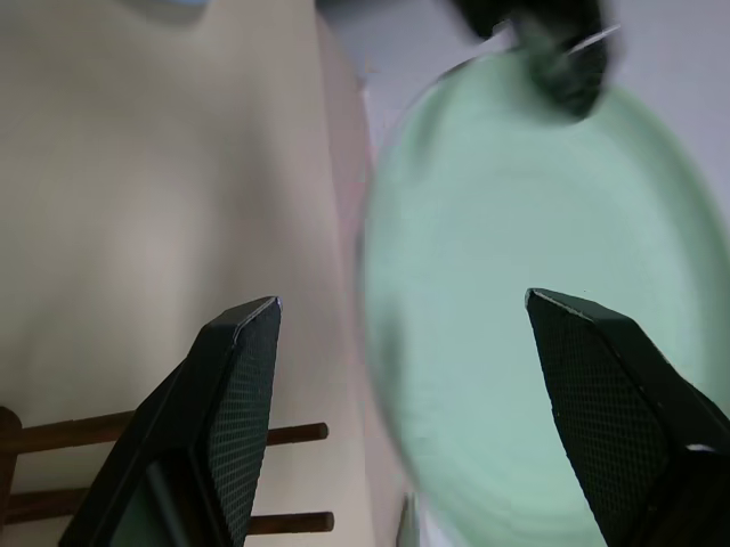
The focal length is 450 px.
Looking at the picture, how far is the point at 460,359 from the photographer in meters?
0.15

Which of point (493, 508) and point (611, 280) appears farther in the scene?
point (611, 280)

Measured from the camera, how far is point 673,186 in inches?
8.33

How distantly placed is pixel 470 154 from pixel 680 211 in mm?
116

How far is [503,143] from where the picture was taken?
0.18 m

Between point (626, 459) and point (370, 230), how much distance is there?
0.299ft

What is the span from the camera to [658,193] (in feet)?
0.69

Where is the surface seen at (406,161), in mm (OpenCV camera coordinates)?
(16, -38, 152)

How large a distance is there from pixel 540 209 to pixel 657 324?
0.07 meters

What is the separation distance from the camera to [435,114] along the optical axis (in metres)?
0.16

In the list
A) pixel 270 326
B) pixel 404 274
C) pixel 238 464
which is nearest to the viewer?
pixel 238 464

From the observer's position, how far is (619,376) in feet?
0.23

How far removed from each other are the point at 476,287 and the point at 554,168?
0.244 feet

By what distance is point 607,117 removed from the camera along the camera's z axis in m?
0.21

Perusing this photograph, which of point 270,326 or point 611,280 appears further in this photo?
point 611,280

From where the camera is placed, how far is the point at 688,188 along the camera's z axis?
213 millimetres

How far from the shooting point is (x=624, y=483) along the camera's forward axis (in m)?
0.07

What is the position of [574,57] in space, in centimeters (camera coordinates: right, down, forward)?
(7.9, -8.0, 16.4)

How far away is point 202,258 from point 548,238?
0.20 m

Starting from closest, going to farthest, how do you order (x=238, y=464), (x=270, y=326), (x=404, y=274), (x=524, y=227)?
1. (x=238, y=464)
2. (x=270, y=326)
3. (x=404, y=274)
4. (x=524, y=227)

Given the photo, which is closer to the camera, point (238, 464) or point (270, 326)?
point (238, 464)

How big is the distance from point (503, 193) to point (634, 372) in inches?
4.98

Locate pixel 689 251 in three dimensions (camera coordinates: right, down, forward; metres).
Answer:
(0.155, -0.011, 0.209)
